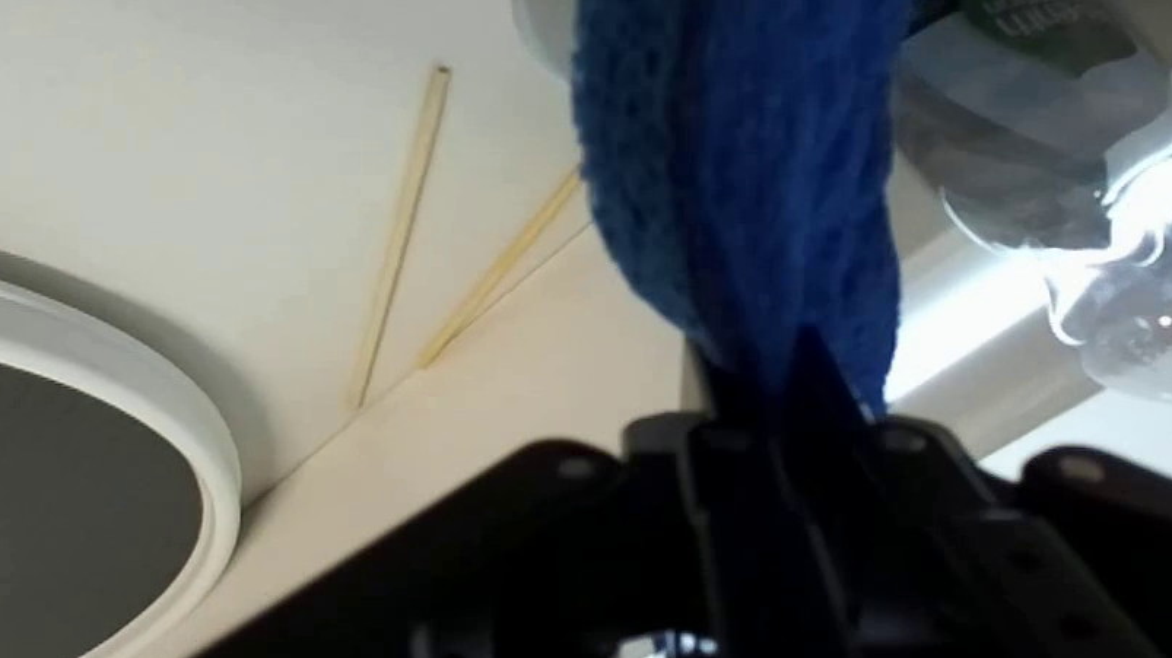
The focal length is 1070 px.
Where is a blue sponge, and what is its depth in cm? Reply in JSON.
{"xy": [745, 8], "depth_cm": 13.3}
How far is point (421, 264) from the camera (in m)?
0.46
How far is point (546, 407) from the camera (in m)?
0.47
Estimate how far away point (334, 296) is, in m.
0.46
